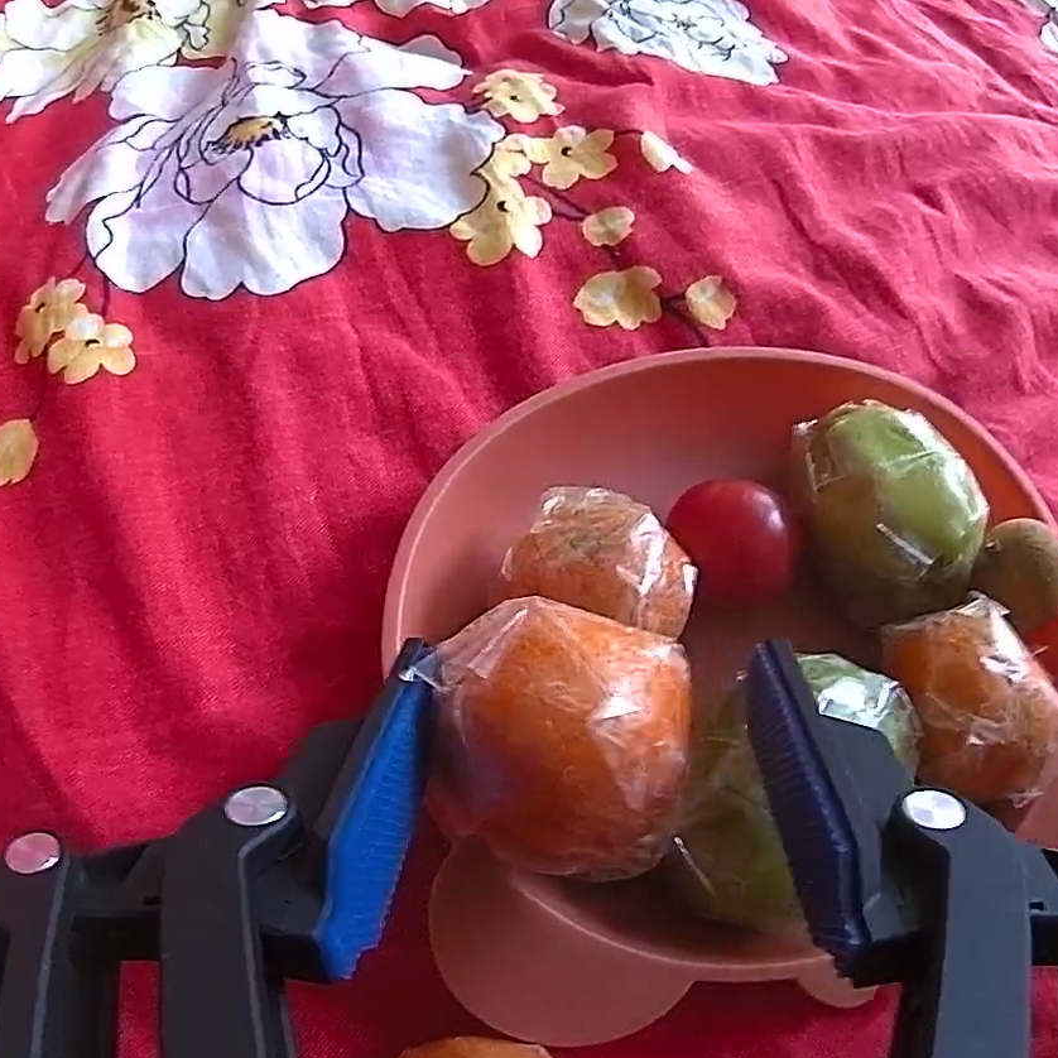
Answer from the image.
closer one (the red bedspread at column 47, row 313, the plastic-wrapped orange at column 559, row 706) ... the plastic-wrapped orange
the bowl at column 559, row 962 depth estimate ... 0.113m
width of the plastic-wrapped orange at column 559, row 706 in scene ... 0.034m
